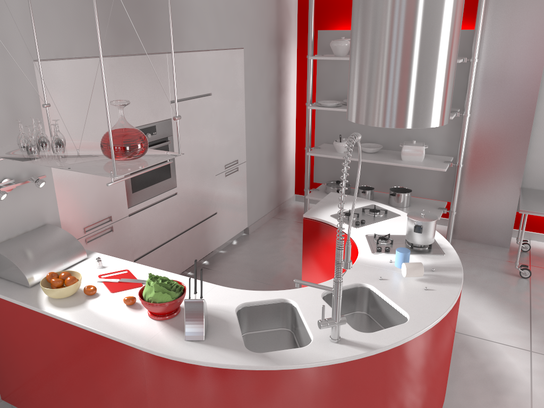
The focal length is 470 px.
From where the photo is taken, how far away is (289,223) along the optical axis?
18.7ft

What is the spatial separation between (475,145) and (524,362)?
235 centimetres

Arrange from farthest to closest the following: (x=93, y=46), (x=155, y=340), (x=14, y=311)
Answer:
1. (x=93, y=46)
2. (x=14, y=311)
3. (x=155, y=340)

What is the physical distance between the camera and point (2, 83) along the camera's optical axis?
2568 mm

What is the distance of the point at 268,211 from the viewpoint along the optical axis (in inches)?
228

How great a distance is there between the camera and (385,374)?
2131mm

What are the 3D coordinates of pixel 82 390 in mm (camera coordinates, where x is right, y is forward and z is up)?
(-972, 2412, -953)

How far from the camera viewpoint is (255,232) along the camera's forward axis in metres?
5.46

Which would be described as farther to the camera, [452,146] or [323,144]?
[323,144]

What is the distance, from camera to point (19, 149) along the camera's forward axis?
233 cm

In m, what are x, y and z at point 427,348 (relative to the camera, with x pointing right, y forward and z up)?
(0.75, 2.27, -0.70)

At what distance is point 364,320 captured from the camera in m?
2.59

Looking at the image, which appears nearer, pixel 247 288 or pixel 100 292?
pixel 100 292

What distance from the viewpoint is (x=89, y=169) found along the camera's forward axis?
6.68 feet

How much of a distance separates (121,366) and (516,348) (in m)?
2.81

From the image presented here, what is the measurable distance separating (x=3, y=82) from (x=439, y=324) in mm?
2618

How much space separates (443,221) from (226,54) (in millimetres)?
3189

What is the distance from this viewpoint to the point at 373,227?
132 inches

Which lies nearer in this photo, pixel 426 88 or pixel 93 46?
pixel 426 88

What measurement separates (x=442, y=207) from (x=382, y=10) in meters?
2.95

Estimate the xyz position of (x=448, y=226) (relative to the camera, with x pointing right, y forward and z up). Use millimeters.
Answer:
(1873, 4995, -234)

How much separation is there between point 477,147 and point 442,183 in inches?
21.6

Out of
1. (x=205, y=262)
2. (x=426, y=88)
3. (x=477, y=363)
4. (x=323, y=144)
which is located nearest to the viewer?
(x=426, y=88)
